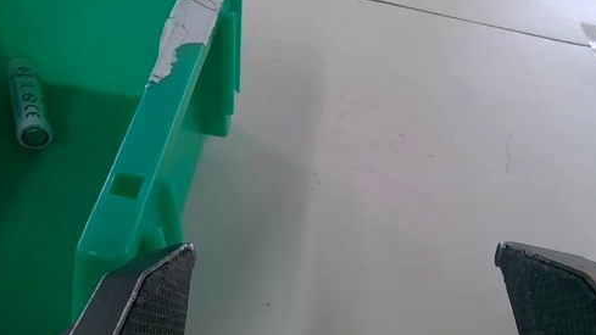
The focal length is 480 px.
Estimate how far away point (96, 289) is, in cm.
7.1
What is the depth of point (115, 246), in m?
0.09
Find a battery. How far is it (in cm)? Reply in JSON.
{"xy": [33, 128], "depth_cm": 19.5}
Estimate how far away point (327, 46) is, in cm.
27.3
